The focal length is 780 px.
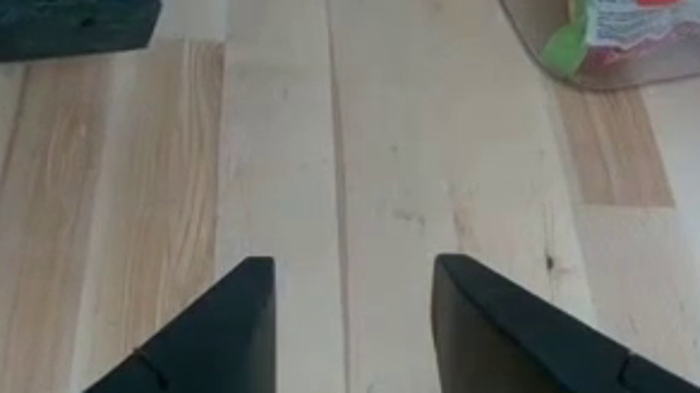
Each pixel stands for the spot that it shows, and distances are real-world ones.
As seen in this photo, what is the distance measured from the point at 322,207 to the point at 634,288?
0.384ft

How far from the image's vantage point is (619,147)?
32.4cm

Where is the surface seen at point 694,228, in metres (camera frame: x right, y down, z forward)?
(0.132, 0.012, 0.308)

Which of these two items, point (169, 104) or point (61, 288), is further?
point (169, 104)

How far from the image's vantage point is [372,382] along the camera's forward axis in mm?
258

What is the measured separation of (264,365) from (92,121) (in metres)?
0.230

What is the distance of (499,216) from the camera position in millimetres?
298

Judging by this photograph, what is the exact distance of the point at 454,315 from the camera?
0.097 meters

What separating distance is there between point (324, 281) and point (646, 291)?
118 mm

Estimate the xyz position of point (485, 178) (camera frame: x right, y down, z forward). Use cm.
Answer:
(5.2, -0.7, 30.6)

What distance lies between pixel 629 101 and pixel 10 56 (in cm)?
25.0

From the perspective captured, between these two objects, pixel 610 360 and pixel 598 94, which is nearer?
pixel 610 360

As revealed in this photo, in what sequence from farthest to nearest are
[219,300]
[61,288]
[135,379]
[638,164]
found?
[638,164], [61,288], [219,300], [135,379]

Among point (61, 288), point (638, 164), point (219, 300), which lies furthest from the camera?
point (638, 164)

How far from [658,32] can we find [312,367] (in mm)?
192

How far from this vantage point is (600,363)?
0.247 feet

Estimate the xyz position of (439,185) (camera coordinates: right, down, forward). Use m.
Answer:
(0.034, -0.004, 0.301)

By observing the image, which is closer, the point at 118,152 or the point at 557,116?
the point at 118,152

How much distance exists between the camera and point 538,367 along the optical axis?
75 millimetres

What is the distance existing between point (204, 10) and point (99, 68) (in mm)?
53

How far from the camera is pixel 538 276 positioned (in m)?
0.288

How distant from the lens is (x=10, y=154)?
0.279 meters

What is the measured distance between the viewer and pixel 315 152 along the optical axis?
0.985ft
